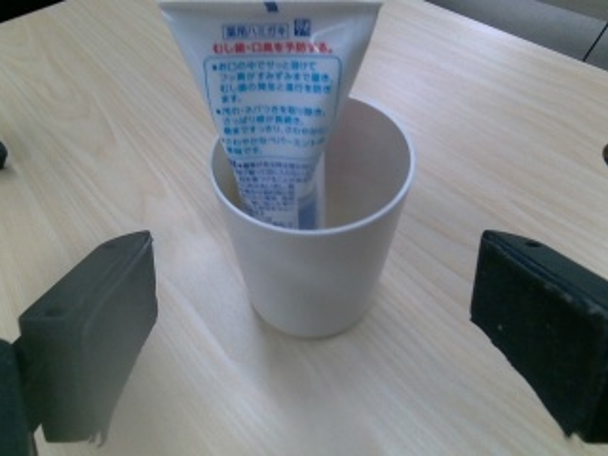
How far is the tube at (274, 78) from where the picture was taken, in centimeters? ~12.6 cm
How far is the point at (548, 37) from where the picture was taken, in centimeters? ~148.3 cm
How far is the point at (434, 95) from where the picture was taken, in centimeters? ~33.1 cm
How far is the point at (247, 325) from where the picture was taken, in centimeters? ~21.6 cm
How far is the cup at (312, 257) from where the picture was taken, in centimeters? ~14.5 cm
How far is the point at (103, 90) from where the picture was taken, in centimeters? ~35.3 cm
